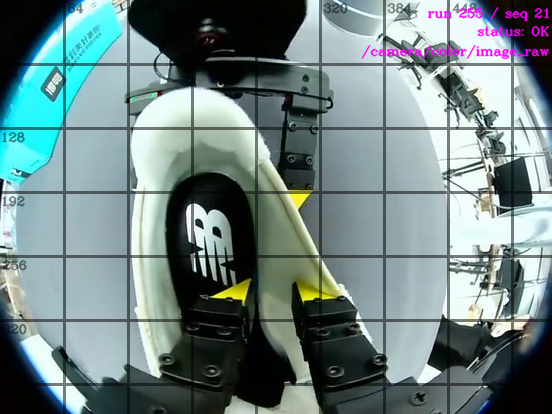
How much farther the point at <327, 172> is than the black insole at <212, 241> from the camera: 7 centimetres.
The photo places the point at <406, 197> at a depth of 19 centimetres.
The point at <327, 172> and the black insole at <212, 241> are 13 centimetres apart.
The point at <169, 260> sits 9 centimetres from the camera.
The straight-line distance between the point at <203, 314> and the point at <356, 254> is 16 centimetres.
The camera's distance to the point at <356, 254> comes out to 17 centimetres.
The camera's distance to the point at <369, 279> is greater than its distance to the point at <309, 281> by 7 centimetres.
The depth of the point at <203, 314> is 7 centimetres.
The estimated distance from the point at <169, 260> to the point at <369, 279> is 19 centimetres.
